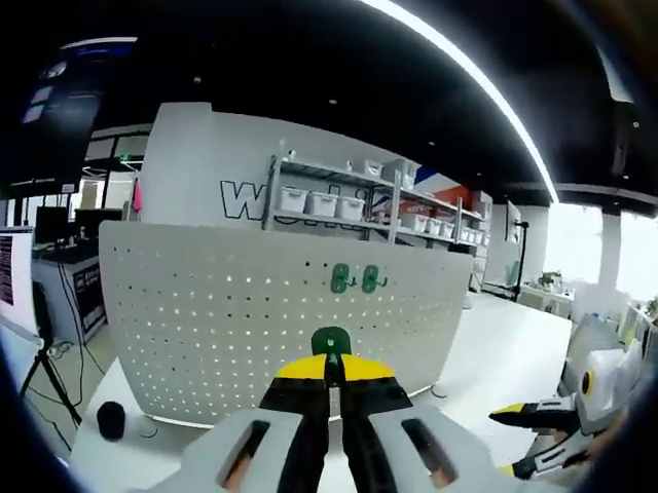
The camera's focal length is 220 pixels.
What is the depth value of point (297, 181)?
9.0 feet

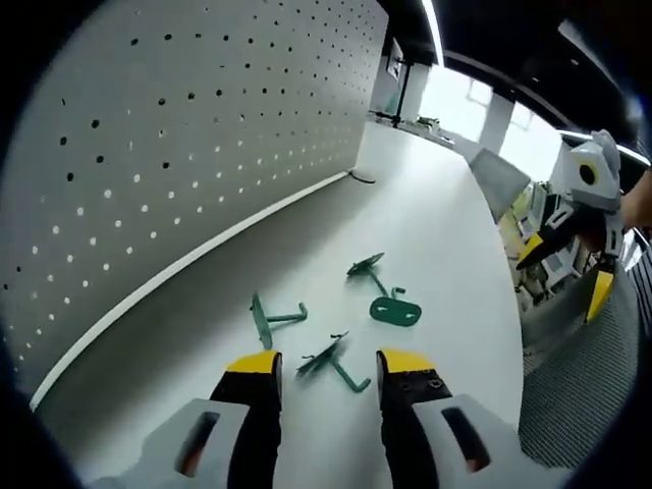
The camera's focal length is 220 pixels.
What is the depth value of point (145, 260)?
0.4 feet

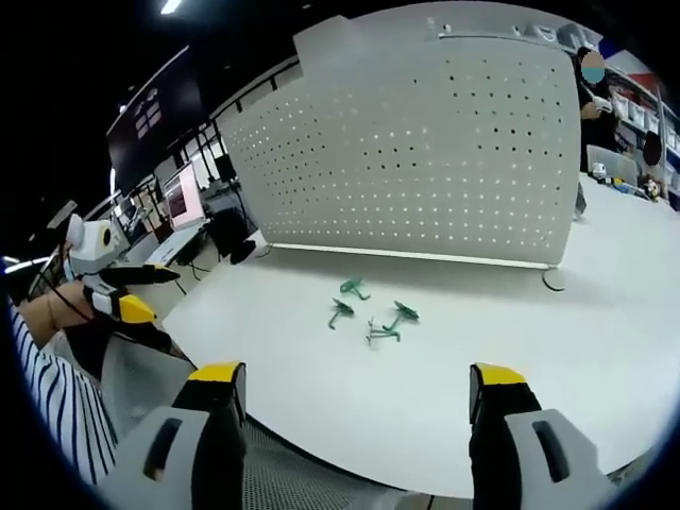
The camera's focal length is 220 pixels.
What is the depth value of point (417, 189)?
1.1 feet

